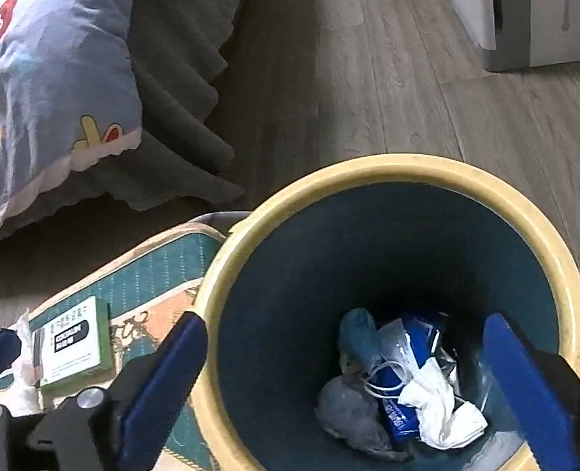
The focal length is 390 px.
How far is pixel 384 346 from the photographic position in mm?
395

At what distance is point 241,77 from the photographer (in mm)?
912

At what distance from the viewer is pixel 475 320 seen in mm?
381

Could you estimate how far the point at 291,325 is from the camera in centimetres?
36.0

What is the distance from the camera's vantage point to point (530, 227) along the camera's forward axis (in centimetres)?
21.2

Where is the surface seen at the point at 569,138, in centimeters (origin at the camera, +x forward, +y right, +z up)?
(49.9, 44.4, 15.4)

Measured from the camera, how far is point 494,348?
0.095 meters

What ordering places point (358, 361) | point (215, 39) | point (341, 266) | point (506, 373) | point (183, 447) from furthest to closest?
point (215, 39) → point (358, 361) → point (341, 266) → point (183, 447) → point (506, 373)

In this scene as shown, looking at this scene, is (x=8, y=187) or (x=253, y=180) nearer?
(x=8, y=187)

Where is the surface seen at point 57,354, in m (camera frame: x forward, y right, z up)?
(0.338, -0.241, -0.122)

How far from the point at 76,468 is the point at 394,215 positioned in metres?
0.287

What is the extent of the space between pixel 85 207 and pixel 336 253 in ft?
2.608

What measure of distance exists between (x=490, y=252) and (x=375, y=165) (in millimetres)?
113

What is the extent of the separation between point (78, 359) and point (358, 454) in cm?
29.8

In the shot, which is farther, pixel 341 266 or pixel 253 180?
pixel 253 180

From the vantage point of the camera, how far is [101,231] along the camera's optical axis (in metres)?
0.822

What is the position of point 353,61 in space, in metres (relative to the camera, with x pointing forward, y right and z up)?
(0.787, 0.131, 0.379)

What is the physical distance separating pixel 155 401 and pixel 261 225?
0.722ft

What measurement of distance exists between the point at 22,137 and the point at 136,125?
196 millimetres

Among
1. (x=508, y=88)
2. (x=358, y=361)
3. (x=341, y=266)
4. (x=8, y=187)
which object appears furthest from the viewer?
(x=508, y=88)

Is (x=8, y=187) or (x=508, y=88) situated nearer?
(x=8, y=187)

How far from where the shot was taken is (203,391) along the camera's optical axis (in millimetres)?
243

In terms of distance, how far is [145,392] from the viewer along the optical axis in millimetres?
79
